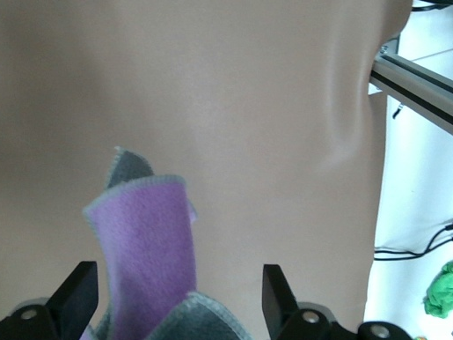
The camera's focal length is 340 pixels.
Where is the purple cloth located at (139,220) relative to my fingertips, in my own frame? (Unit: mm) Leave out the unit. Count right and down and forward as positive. -27, -22, 41
